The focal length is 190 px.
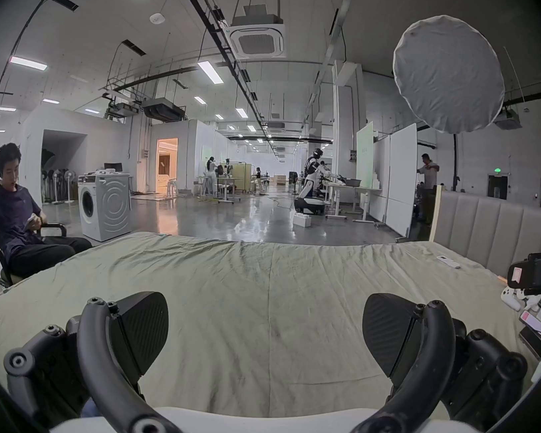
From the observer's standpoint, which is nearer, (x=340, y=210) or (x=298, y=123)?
(x=340, y=210)

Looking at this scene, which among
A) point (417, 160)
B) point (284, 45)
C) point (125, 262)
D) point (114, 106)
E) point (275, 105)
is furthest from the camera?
point (275, 105)

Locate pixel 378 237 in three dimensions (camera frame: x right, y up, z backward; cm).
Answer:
(171.7, -35.2, -270.2)

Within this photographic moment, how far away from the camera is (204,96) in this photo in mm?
6259

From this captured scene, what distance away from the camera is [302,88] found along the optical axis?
5.993 meters

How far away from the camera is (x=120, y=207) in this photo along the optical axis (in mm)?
1996

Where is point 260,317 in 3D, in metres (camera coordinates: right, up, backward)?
(-0.025, -0.263, -0.452)

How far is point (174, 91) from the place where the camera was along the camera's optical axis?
17.740 ft

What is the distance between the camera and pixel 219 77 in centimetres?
379.5

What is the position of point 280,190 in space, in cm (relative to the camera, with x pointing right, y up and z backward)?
(37.7, 96.7, -706.2)

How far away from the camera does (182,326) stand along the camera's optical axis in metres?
0.378

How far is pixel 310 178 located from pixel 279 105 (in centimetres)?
466.8

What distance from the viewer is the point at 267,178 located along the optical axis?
7.241 metres

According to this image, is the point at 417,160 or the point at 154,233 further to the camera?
the point at 417,160

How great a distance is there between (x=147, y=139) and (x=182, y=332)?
26.530 ft

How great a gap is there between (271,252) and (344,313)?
485 millimetres

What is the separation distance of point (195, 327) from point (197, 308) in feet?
0.259

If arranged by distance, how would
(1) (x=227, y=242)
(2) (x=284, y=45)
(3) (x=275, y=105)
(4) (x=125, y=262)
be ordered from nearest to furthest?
(4) (x=125, y=262), (1) (x=227, y=242), (2) (x=284, y=45), (3) (x=275, y=105)

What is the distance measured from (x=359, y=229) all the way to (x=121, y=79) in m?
8.607

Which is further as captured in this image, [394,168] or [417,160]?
[394,168]

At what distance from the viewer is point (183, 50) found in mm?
3542

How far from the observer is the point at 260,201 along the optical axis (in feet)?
19.124

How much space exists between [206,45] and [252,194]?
207.86 inches
